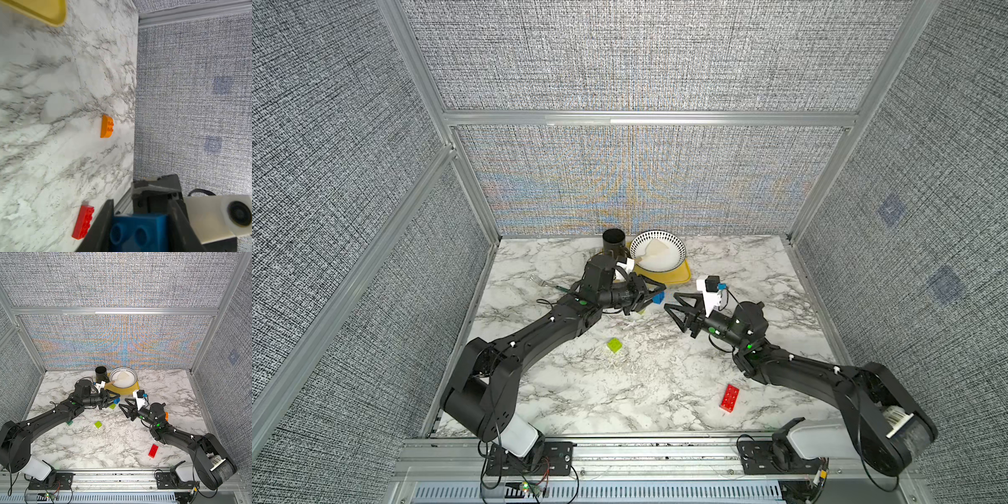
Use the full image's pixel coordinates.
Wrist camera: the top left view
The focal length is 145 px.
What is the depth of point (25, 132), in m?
0.221
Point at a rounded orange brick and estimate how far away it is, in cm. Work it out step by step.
Position in the image: (107, 127)
Endpoints: (106, 137), (108, 115)
Apparent span = √((108 - 106)² + (137 - 115)²) = 22 px
Real span ≈ 6.0 cm
Distance = focal length × real span / apparent span = 145 × 6.0 / 22 = 39.5 cm
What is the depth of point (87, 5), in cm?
31.6
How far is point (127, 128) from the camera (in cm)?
57.4
